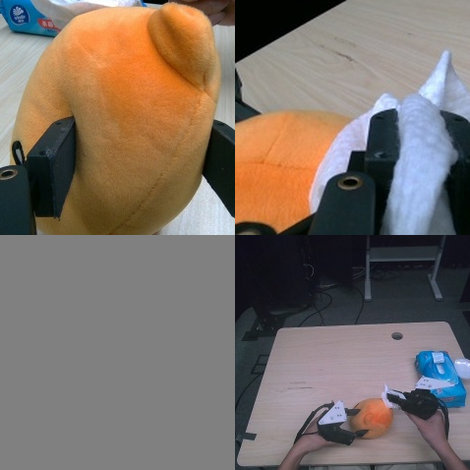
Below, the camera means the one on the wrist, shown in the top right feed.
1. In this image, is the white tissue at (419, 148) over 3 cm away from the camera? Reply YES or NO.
YES
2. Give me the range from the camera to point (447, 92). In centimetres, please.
around 12.2 cm
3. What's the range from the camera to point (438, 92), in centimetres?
around 11.6 cm
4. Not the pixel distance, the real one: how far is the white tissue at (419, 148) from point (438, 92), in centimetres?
around 4.6 cm
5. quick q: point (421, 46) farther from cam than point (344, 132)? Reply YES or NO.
YES
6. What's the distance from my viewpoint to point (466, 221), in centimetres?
around 7.2 cm
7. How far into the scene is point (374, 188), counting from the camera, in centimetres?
around 6.7 cm
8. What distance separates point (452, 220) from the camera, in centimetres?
around 7.4 cm
